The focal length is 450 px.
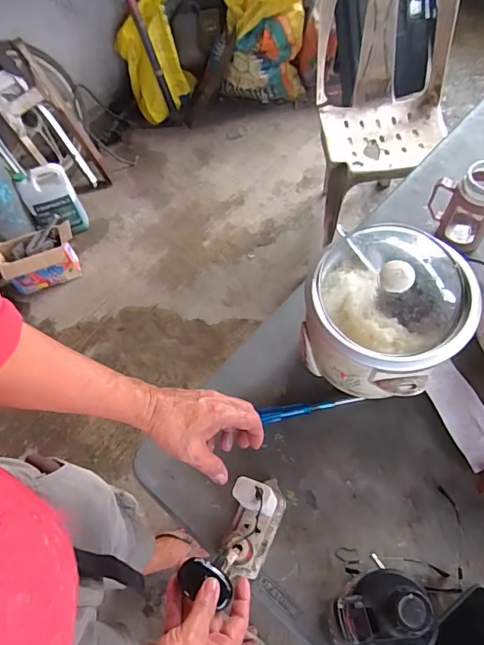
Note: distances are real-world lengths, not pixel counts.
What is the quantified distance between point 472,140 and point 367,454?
2.630 ft

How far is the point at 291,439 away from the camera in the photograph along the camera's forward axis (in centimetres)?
69.5

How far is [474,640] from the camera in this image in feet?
1.693

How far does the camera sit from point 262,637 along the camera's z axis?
1114 millimetres

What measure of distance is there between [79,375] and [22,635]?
22.7cm

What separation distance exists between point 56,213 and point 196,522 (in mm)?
1691

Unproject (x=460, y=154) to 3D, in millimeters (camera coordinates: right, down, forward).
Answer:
(488, -366, 1069)

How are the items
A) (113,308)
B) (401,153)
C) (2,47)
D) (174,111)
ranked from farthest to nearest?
(174,111)
(2,47)
(113,308)
(401,153)

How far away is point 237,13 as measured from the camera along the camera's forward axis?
2.257 meters

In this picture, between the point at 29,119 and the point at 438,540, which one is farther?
the point at 29,119

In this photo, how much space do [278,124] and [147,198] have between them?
80.5 centimetres

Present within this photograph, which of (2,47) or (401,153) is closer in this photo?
(401,153)

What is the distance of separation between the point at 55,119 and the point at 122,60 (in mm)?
553

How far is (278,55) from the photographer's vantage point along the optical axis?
93.03 inches

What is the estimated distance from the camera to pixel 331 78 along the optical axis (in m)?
2.597

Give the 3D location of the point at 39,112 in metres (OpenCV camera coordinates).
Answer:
(-0.900, -0.913, 2.177)

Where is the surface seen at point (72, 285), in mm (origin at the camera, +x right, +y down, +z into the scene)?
(-695, -139, 1915)

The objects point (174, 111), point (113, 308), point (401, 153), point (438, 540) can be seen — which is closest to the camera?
point (438, 540)

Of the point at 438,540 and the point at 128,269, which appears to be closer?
the point at 438,540

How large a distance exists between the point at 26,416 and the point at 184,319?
26.49 inches

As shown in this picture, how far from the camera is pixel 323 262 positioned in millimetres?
648

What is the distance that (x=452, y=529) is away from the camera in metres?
0.599

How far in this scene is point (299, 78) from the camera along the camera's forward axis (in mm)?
2610
